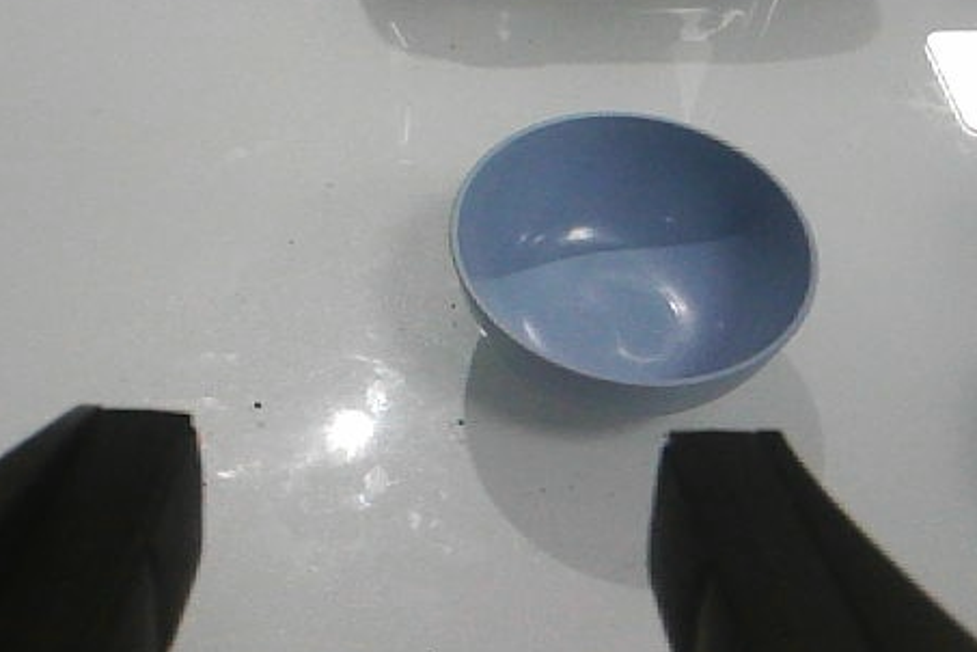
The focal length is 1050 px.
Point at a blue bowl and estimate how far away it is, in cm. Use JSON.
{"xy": [630, 253], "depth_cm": 45.2}
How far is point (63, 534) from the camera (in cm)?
9.2
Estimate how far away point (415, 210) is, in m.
0.475
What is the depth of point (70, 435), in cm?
10.5
